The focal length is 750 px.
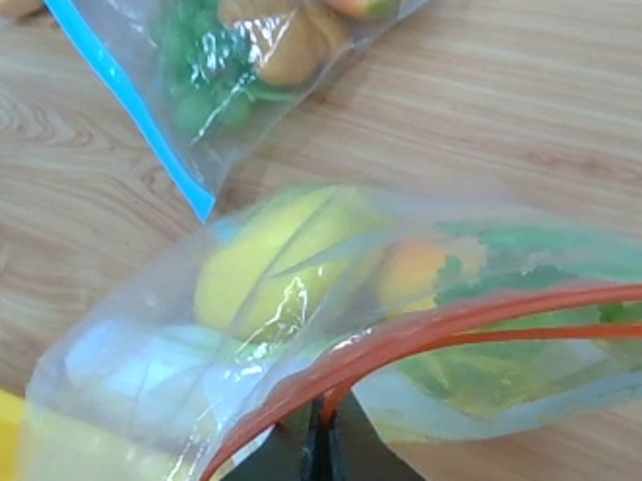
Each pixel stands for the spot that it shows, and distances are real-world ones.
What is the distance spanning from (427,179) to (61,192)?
217mm

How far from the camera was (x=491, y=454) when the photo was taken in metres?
0.315

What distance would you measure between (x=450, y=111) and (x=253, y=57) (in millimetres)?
102

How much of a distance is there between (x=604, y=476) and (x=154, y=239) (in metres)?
0.256

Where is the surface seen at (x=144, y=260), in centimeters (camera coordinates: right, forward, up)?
(-9.6, 41.1, -1.2)

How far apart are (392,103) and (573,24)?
3.81 inches

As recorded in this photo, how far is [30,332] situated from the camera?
0.416 metres

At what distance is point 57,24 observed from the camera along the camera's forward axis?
500 millimetres

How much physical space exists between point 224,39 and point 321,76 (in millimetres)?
51

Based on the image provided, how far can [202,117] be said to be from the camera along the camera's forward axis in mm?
384

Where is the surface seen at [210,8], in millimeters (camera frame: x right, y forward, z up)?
(-56, 395, 117)

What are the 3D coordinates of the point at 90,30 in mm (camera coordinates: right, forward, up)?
(-130, 435, 117)

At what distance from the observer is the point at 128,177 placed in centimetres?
43.4

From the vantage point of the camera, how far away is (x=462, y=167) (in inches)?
14.60

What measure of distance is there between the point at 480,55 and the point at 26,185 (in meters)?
0.274

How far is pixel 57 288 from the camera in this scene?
16.62 inches

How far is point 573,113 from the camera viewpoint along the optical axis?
1.192 feet

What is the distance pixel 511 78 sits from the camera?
0.381 meters
